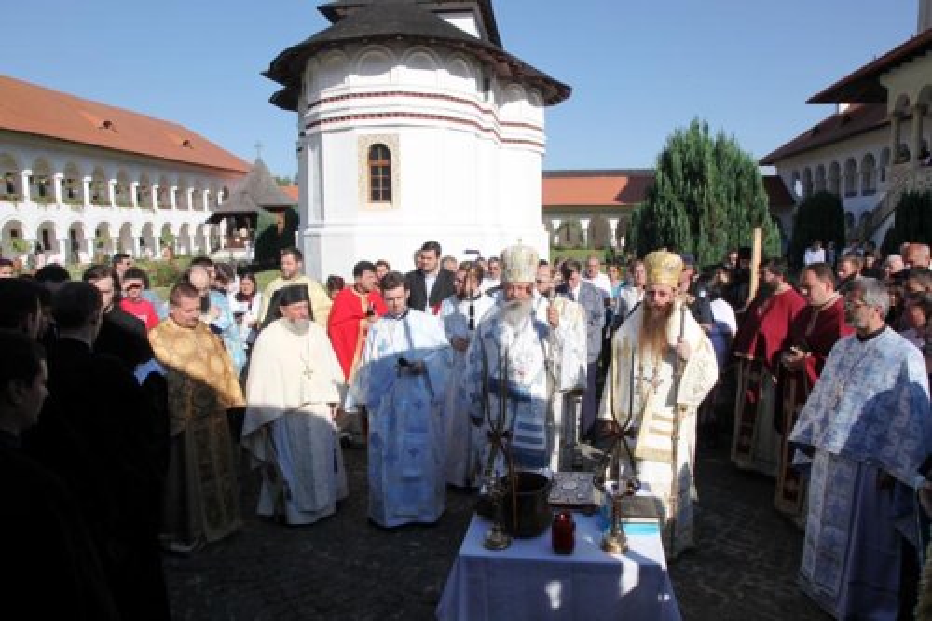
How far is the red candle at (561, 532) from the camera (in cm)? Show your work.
Edge pixels: (563, 510), (563, 554)
Actual size ≈ 19.8 cm
Apparent size = 554 - 510 = 44 px
Focal length ≈ 680 px
Depth = focal length * actual size / apparent size = 680 * 19.8 / 44 = 306.0 cm
